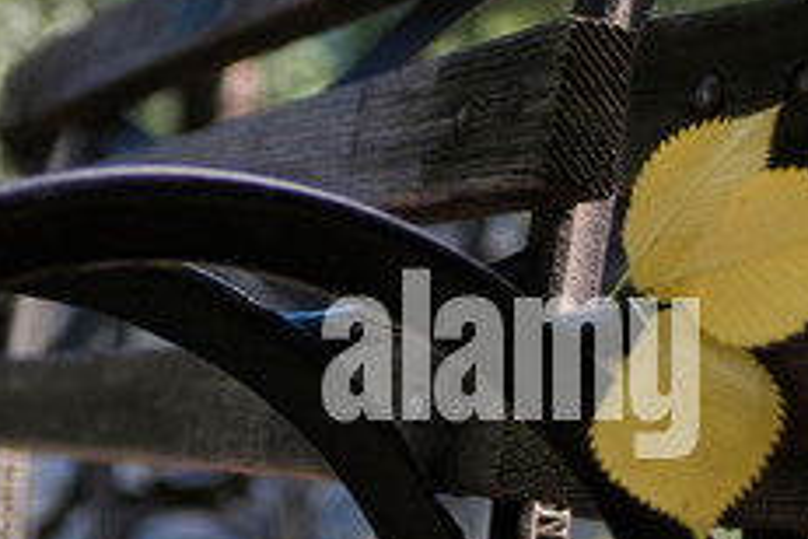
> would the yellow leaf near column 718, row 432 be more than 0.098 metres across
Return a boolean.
False
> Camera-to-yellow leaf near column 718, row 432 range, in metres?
I'd say 1.080 metres.
